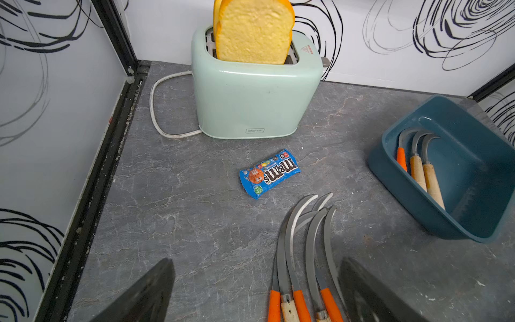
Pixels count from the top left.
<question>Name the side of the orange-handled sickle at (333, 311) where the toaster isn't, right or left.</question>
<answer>right</answer>
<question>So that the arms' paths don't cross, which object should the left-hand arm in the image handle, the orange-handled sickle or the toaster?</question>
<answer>the toaster</answer>
